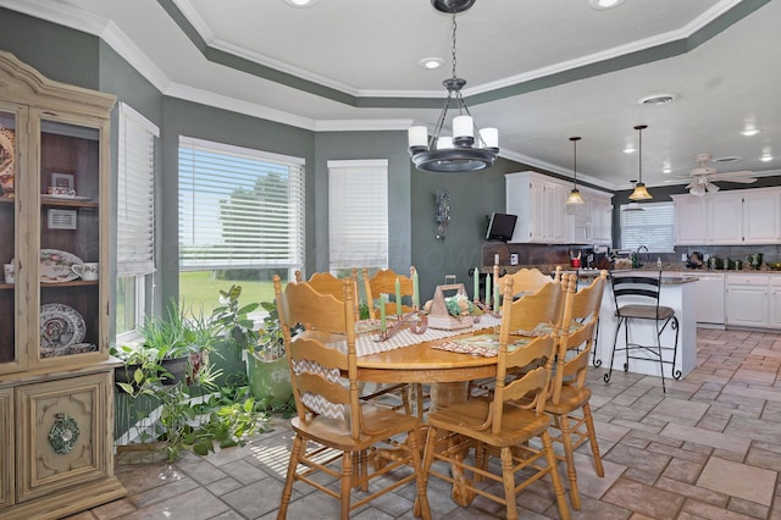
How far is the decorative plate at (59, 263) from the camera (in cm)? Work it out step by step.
Edge pixels: (39, 263), (84, 263)
Actual size ~ 21.5 cm
Apparent size = 84 - 39 = 45 px
Focal length ~ 480 px
Depth = focal length * actual size / apparent size = 480 * 21.5 / 45 = 229.3 cm
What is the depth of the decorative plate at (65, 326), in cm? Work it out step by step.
Edge pixels: (62, 303), (62, 349)
Actual size ~ 22.1 cm
Apparent size = 349 - 303 = 46 px
Depth = focal length * actual size / apparent size = 480 * 22.1 / 46 = 230.6 cm
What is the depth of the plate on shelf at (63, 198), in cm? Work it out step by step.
Edge pixels: (40, 196), (92, 200)
Actual size ~ 25.0 cm
Apparent size = sqrt((92 - 40)**2 + (200 - 196)**2) = 52 px
Depth = focal length * actual size / apparent size = 480 * 25.0 / 52 = 230.8 cm
